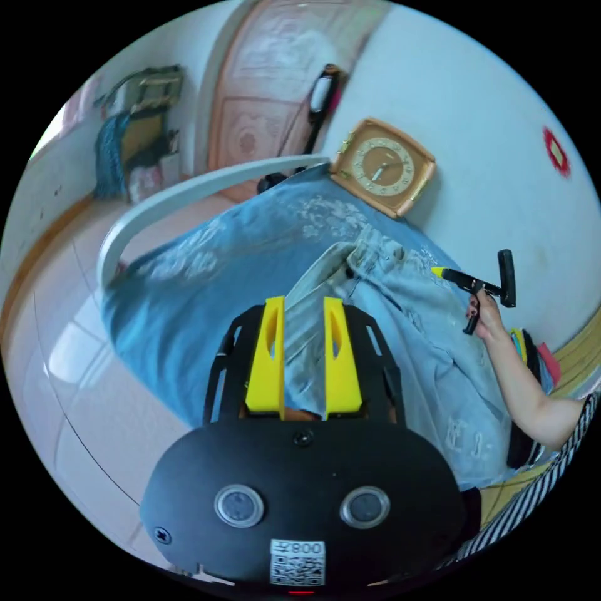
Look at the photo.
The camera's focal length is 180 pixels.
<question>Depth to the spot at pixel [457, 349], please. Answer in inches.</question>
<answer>Its depth is about 17.3 inches.</answer>
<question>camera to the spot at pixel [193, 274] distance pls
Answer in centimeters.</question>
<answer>Maybe 28.7 centimeters.</answer>
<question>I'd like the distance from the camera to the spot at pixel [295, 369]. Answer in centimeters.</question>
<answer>24.6 centimeters, roughly.</answer>
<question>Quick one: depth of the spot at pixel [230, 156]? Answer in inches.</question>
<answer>It's 46.0 inches away.</answer>
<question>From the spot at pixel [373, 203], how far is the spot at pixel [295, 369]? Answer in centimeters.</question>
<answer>About 85.7 centimeters.</answer>
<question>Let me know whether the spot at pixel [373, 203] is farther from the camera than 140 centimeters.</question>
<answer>no</answer>
